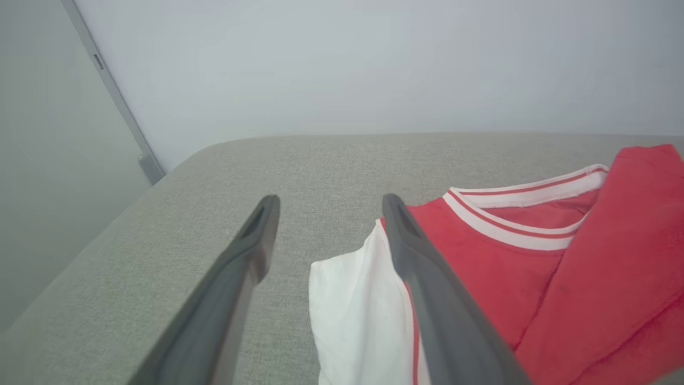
[INFO] the spot at (115, 212) camera distance: 69.9 cm.
[INFO] closer one (the spot at (340, 177), the spot at (51, 104)): The spot at (340, 177).
[INFO] the spot at (334, 260) depth value: 22.9 cm.
